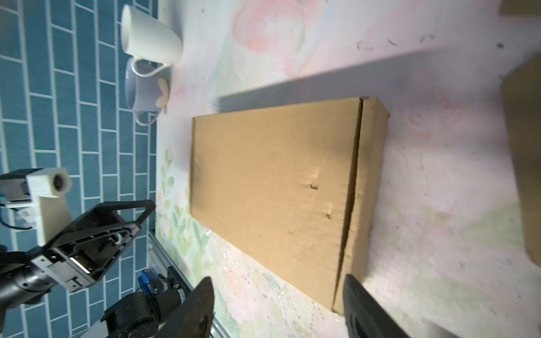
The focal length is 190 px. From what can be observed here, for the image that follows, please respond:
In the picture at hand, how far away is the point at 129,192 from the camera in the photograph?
632 mm

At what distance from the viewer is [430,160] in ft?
0.517

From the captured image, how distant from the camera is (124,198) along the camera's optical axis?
62.5cm

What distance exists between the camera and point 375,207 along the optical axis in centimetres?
18.7

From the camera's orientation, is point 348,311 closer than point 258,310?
Yes

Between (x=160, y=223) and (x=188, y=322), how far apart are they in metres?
0.654

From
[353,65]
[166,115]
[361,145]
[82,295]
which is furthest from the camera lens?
[82,295]

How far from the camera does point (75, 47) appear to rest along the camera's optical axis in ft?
1.598

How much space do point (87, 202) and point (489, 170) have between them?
824 mm

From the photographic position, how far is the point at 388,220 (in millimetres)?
180

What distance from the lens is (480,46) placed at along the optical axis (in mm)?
137

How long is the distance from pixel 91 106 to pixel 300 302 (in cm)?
69.6

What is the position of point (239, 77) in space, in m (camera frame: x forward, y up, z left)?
(0.318, 0.155, 0.060)

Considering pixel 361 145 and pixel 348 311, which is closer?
pixel 348 311

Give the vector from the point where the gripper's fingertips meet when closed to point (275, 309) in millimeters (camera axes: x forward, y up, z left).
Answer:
(191, -135, -2)

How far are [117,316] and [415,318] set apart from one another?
20.66 inches

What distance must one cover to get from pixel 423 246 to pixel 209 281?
0.174 metres

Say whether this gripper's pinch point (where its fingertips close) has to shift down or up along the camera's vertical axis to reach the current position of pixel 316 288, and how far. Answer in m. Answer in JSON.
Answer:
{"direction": "down", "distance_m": 0.040}

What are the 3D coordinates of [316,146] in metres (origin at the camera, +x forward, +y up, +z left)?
(0.161, 0.024, -0.035)

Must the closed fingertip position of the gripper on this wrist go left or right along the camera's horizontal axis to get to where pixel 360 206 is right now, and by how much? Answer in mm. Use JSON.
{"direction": "right", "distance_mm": 65}

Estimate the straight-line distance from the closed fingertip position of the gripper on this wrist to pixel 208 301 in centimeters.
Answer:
3.1

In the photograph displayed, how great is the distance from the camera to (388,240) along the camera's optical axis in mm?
181

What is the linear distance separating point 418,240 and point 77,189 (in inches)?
30.64

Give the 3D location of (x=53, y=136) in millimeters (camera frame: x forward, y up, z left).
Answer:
(487, 98, 565)

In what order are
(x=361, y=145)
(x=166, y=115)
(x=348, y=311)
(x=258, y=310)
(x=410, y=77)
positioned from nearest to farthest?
(x=348, y=311) → (x=361, y=145) → (x=410, y=77) → (x=258, y=310) → (x=166, y=115)

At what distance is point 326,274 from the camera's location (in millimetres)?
158

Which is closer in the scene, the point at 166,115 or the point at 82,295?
the point at 166,115
